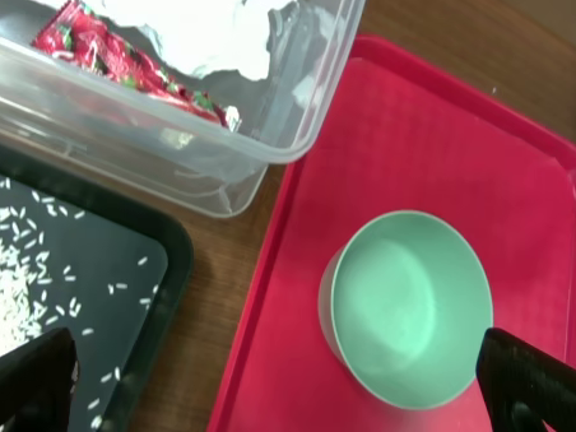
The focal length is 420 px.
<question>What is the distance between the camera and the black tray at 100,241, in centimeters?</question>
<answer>24.8</answer>
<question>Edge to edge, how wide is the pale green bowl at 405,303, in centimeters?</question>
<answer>11.6</answer>
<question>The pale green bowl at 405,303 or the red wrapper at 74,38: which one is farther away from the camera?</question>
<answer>pale green bowl</answer>
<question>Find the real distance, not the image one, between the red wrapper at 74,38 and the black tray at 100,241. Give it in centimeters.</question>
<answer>12.4</answer>
